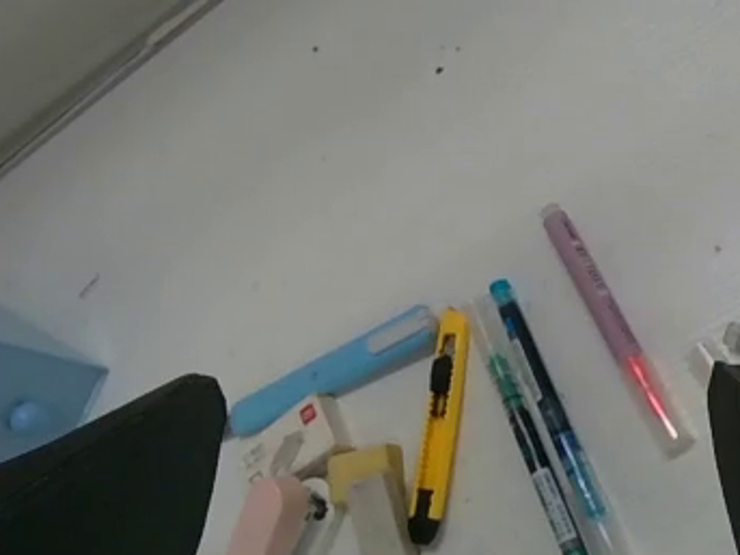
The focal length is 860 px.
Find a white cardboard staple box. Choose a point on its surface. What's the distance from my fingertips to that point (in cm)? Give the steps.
Where the fingertips would meet: at (463, 389), depth ≈ 14.9 cm
White cardboard staple box: at (296, 445), depth ≈ 39.5 cm
Forward = object depth - fingertip depth = 39.5 - 14.9 = 24.6 cm
Right of the fingertips ≈ -8.6 cm
Down from the fingertips ≈ 5.8 cm
Total distance = √(forward² + right² + down²) = √(24.6² + (-8.6)² + 5.8²) = 26.7 cm
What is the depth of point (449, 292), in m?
0.398
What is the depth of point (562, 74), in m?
0.407
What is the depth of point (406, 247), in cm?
41.8
